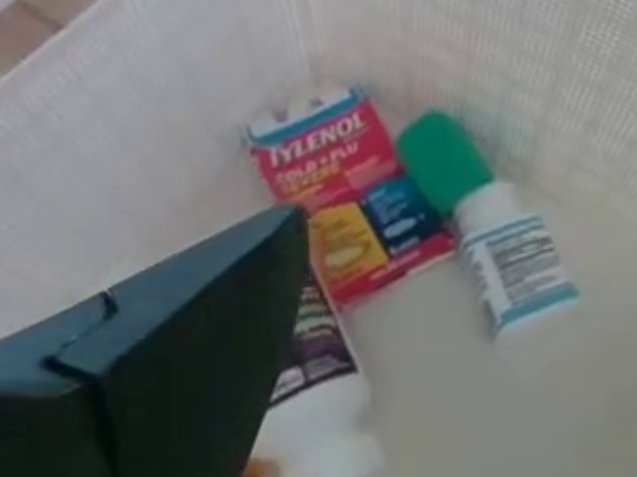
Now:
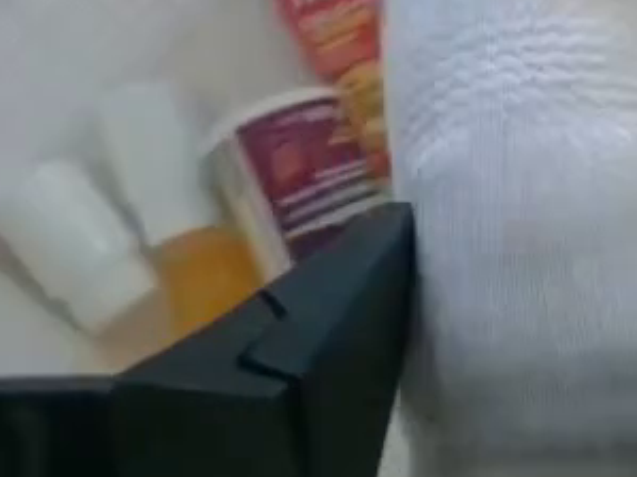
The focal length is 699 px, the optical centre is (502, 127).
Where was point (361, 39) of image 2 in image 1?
[326, 188]
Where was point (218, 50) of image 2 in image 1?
[211, 210]
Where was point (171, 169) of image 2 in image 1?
hidden
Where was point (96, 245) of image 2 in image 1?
hidden
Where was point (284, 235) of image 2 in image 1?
hidden
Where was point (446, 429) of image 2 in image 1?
moved
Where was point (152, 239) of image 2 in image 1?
hidden
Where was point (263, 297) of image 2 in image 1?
on the gripper
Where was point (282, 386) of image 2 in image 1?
on the gripper
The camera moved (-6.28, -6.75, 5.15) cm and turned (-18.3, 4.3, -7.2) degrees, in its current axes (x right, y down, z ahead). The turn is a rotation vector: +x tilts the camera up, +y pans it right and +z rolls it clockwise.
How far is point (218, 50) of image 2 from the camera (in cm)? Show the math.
Match in image 1: (211, 210)
Lens distortion: small
Corrected for the turn = (211, 210) rotated by (18.3, -4.3, 7.2) degrees = (146, -60)
Disparity in y = -60 - 50 = -110 px
Pixels from centre = -60 - 127 = -187 px
Depth = (focal length * move down - pixels from centre * move ahead) / disparity = (699 * (-6.75) - (-187) * 5.15) / (-110) = (-4718.25 - (-963.05)) / (-110) = -3755.2 / (-110) = 34.1 cm
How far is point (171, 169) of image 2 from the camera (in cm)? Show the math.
Match in image 1: hidden, so can't triangulate
Depth: about 31.2 cm
